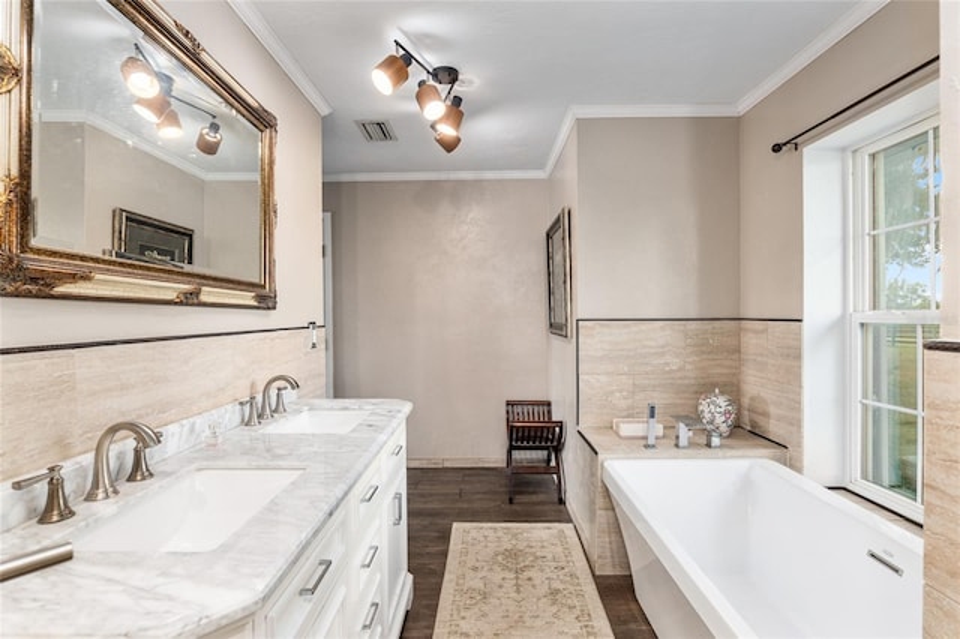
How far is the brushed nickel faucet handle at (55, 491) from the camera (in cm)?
97.0
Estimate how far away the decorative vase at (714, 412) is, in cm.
259.0
